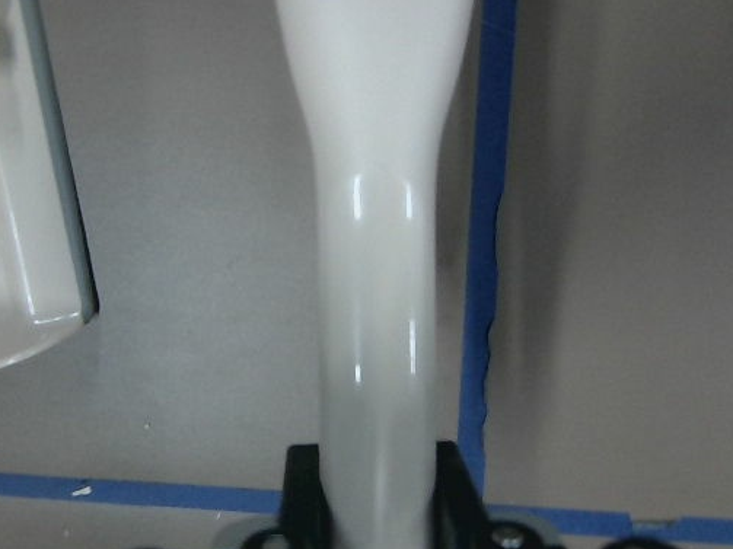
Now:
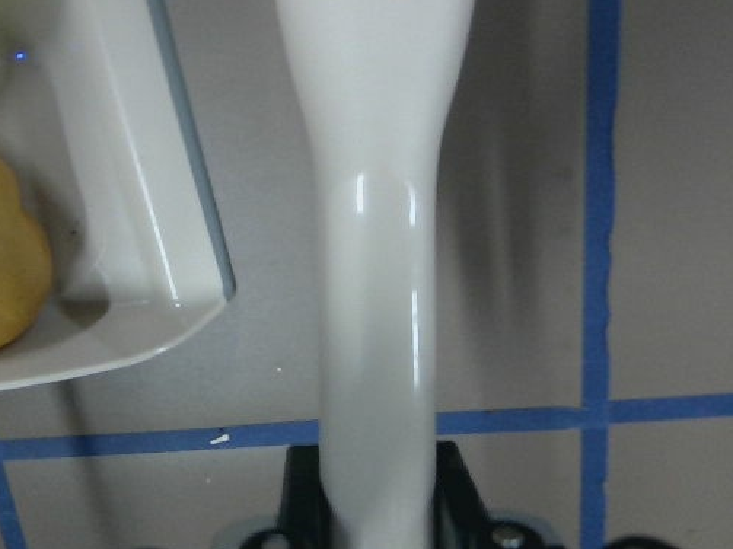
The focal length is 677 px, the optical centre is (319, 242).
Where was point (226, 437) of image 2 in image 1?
[88, 490]
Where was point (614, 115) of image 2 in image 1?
[500, 206]
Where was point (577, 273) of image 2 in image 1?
[455, 364]
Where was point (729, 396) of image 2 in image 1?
[608, 516]
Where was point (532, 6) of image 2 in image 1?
hidden
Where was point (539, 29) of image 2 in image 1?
hidden
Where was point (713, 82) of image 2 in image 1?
[603, 184]
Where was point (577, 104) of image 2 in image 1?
[464, 190]
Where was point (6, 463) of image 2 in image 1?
out of view
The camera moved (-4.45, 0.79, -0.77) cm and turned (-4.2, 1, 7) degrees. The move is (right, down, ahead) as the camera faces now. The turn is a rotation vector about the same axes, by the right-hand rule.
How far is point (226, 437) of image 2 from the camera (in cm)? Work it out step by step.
In image 1: (88, 490)
Lens distortion: small
Without the rotation = (88, 490) rotated by (4.2, -1, -7) degrees = (109, 463)
Parallax in x = 109 − 226 = -117 px
Pixels from centre = 109 − 319 = -210 px
Depth = (focal length × move right − pixels from centre × move ahead) ÷ parallax = (677 × (-4.45) − (-210) × (-0.77)) ÷ (-117) = (-3012.65 − 161.7) ÷ (-117) = -3174.35 ÷ (-117) = 27.1 cm
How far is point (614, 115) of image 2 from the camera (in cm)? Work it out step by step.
In image 1: (500, 206)
Lens distortion: small
Without the rotation = (500, 206) rotated by (4.2, -1, -7) degrees = (480, 135)
Parallax in x = 480 − 614 = -134 px
Pixels from centre = 480 − 319 = 161 px
Depth = (focal length × move right − pixels from centre × move ahead) ÷ parallax = (677 × (-4.45) − 161 × (-0.77)) ÷ (-134) = (-3012.65 − (-123.97)) ÷ (-134) = -2888.68 ÷ (-134) = 21.6 cm
